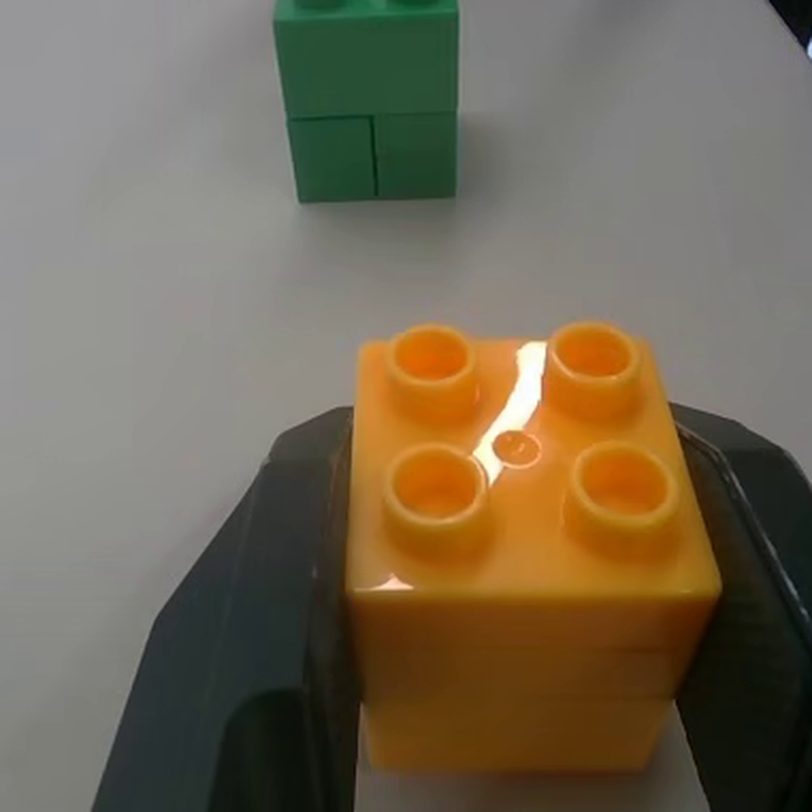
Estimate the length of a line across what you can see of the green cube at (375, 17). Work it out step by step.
Actual size ≈ 3.0 cm
Opposite edges: (273, 22), (456, 14)
Size in pixels = √((456 − 273)² + (22 − 14)²) = 183 px
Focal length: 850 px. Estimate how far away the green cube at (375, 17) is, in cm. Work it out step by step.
Depth = focal length × actual size / size in pixels = 850 × 3.0 / 183 = 13.9 cm
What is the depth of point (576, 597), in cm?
6.8
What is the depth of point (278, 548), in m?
0.064
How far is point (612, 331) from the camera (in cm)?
8.3
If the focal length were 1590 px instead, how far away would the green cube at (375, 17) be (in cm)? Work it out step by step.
Depth = focal length × actual size / size in pixels = 1590 × 3.0 / 183 = 26.1 cm
